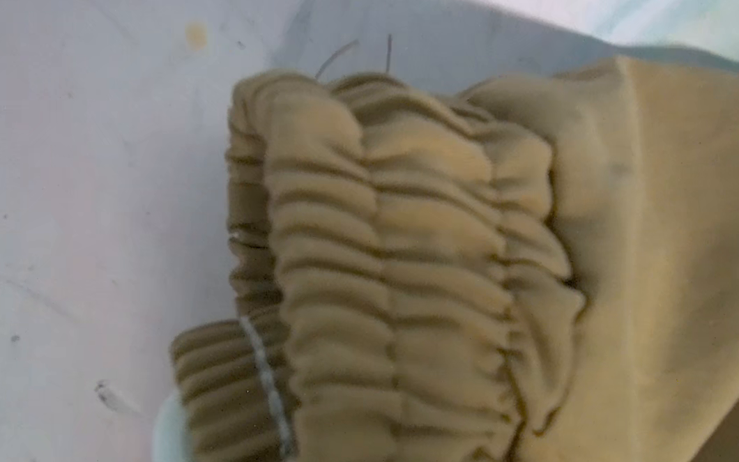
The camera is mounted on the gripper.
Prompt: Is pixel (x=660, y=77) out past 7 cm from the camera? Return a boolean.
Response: True

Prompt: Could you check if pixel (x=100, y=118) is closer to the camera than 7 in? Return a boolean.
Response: True

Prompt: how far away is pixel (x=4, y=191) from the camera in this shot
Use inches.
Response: Around 3.6 in

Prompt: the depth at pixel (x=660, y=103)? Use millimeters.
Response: Around 114 mm

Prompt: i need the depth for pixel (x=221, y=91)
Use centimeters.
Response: Around 10.1 cm

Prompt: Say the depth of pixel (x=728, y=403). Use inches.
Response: Around 4.1 in

